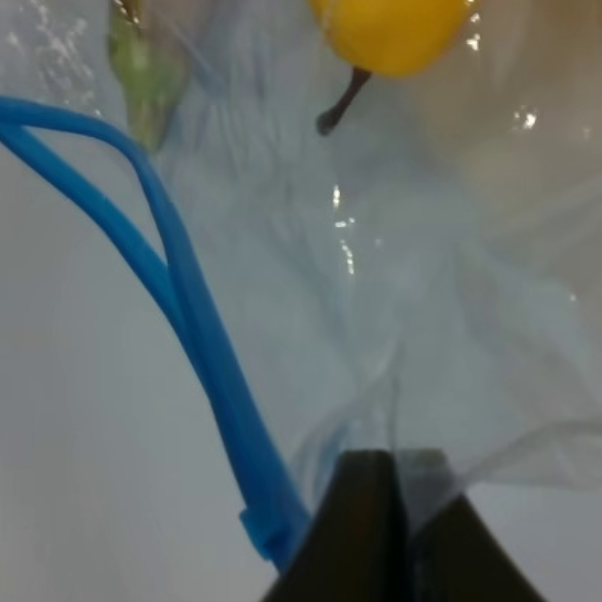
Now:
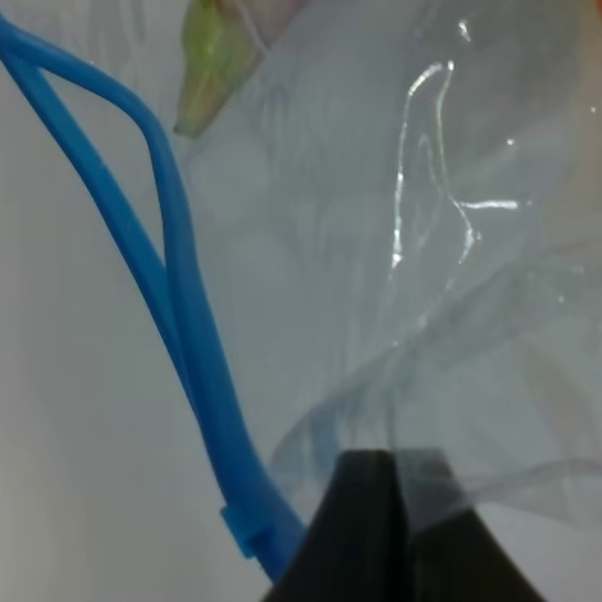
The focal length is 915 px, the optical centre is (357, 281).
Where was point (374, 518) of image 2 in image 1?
on the gripper
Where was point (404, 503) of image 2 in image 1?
on the gripper
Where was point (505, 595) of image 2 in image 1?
on the gripper
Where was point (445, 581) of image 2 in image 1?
on the gripper
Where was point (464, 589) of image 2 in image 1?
on the gripper
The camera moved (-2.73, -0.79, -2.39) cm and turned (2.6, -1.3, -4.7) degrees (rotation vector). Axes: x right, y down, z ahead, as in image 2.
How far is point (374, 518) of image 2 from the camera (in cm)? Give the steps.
Same point in image 1: it moves with the camera, so can't triangulate
Estimated depth ≈ 9.7 cm
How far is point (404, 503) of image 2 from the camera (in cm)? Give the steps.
Same point in image 1: it moves with the camera, so can't triangulate
Estimated depth ≈ 10.2 cm
